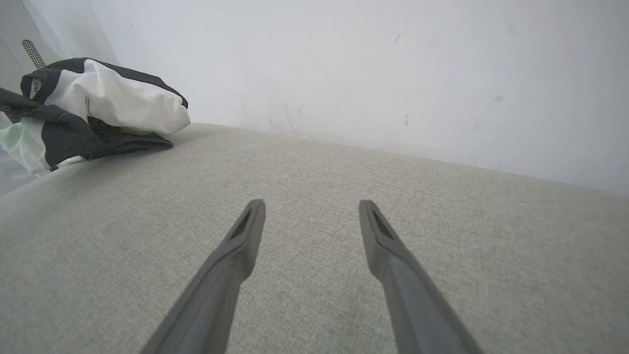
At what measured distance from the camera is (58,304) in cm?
15.5

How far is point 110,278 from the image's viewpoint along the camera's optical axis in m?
0.167

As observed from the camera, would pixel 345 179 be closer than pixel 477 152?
Yes

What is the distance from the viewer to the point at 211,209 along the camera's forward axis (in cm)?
22.2

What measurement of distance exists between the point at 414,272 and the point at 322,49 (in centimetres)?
44.5

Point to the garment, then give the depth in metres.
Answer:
(113, 98), 0.315 metres

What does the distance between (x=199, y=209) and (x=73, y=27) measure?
122.3 cm

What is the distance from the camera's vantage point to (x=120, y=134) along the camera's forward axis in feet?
1.099

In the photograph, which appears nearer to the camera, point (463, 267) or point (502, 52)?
point (463, 267)

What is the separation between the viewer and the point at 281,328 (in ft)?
0.420

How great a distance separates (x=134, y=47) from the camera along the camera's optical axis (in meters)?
0.740

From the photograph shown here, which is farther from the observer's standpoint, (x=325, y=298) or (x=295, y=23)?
(x=295, y=23)

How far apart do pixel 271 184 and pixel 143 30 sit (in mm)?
745

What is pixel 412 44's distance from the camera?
357 mm

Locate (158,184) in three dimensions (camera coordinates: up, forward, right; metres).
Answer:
(-0.009, 0.273, -0.175)

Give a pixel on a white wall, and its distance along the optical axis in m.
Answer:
(393, 59), 0.382 m

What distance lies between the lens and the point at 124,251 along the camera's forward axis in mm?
187

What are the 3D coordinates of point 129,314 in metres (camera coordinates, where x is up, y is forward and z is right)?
(-0.084, 0.144, -0.112)

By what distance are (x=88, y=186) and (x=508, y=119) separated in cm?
57.2
